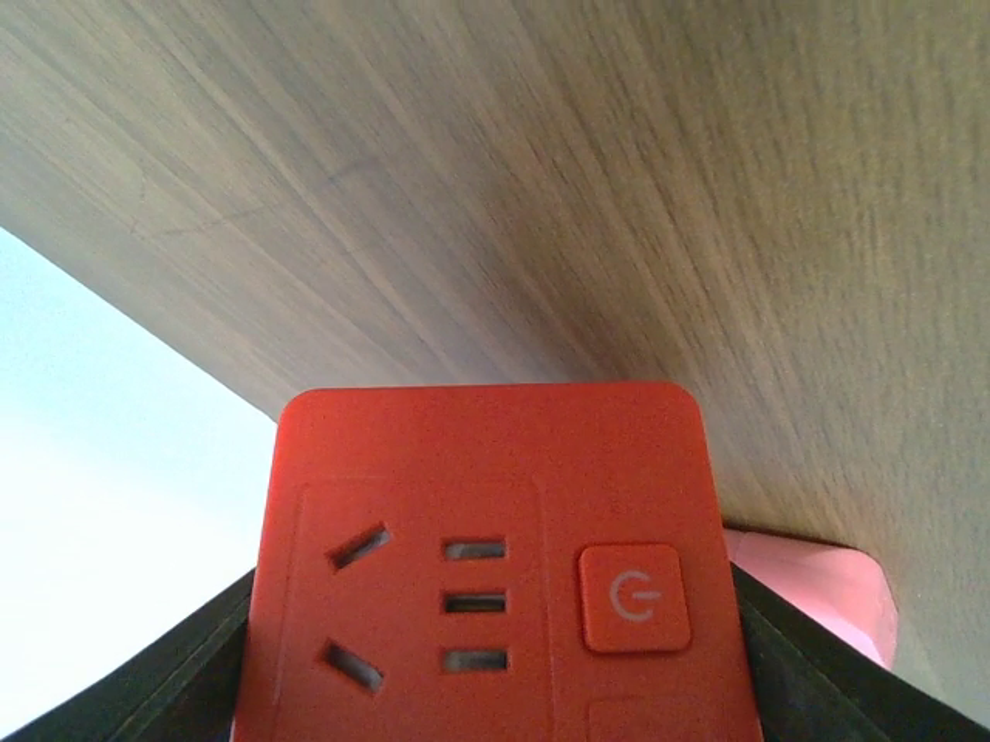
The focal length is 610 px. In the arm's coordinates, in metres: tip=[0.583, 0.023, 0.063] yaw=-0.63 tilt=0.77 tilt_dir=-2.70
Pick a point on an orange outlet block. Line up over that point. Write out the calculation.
Orange outlet block: at (488, 572)
Going straight down, the gripper lands at: (590, 378)
Gap right in the image: about 0.000 m
Gap up in the image: about 0.027 m (as if seen from straight overhead; perspective puts the point's pixel below the landing spot)
Image right, in the arm's axes = (cos(yaw), sin(yaw)) = (cos(-0.63), sin(-0.63)) = (0.808, -0.589)
Image up, in the arm's axes = (-sin(yaw), cos(yaw)) = (0.589, 0.808)
Move = gap right * image right + gap up * image up = 0.000 * (0.808, -0.589) + 0.027 * (0.589, 0.808) = (0.016, 0.022) m
New position = tip + move = (0.583, 0.023) + (0.016, 0.022) = (0.599, 0.045) m
Length of the move = sqrt(0.016^2 + 0.022^2) = 0.027 m
Lined up before the move (within 0.02 m)? 0.027 >= 0.02, so no
